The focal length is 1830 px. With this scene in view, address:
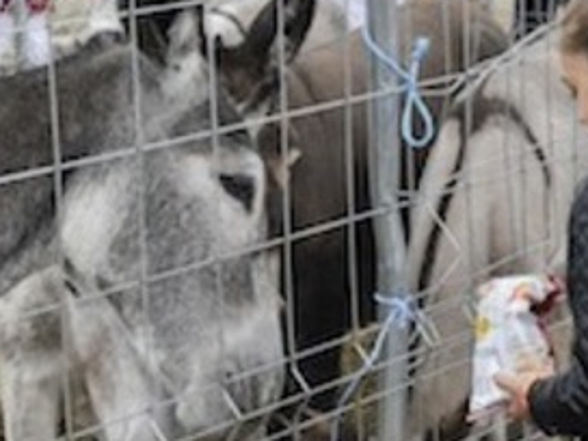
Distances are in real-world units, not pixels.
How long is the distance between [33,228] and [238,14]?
1.24m

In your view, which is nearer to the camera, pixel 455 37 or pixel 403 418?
pixel 403 418

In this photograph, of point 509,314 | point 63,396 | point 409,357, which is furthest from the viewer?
point 63,396

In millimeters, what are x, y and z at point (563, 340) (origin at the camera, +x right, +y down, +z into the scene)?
(630, 281, 4295)

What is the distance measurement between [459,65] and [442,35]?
0.37 m

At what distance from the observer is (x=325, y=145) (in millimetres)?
4730

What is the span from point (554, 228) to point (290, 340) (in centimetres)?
70

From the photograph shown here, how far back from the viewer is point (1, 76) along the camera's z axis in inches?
150

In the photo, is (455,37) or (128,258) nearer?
(128,258)

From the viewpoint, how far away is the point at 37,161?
379 cm

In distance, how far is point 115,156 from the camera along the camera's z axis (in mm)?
3807

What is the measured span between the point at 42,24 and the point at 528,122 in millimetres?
1191

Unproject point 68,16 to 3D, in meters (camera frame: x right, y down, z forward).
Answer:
(-0.55, -0.50, 4.50)

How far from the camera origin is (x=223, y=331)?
394cm

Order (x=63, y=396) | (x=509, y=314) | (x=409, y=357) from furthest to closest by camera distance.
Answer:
(x=63, y=396) > (x=409, y=357) > (x=509, y=314)

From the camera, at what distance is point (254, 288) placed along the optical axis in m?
4.05

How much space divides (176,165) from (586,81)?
1212 mm

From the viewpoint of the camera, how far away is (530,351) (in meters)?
3.18

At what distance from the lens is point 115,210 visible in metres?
3.90

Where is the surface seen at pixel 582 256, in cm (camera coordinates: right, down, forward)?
(46, 6, 293)

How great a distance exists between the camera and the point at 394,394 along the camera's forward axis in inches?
144

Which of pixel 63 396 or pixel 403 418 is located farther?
pixel 63 396

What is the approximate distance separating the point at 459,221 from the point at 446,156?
0.16 m
